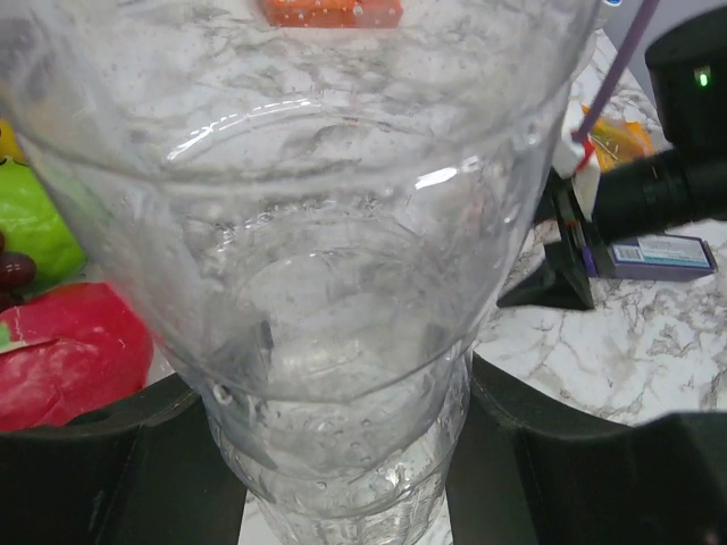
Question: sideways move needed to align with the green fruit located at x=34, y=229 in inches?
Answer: 7.4 left

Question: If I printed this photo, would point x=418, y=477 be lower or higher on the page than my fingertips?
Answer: lower

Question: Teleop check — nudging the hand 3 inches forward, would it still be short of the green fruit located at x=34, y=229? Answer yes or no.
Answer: yes

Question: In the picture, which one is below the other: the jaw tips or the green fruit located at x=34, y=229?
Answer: the jaw tips

